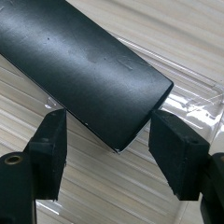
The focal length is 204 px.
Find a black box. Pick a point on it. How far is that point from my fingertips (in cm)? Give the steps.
Where the fingertips would meet: at (107, 123), depth: about 11.2 cm
Black box: at (72, 61), depth: about 11.5 cm
Ahead = object depth - fingertip depth = 11.5 - 11.2 = 0.3 cm
Right of the fingertips: about -1.9 cm
Down from the fingertips: about -3.5 cm
Distance = sqrt(ahead^2 + right^2 + down^2) = sqrt(0.3^2 + (-1.9)^2 + (-3.5)^2) = 4.0 cm
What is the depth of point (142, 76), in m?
0.114
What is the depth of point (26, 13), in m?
0.120
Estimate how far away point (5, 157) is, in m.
0.068
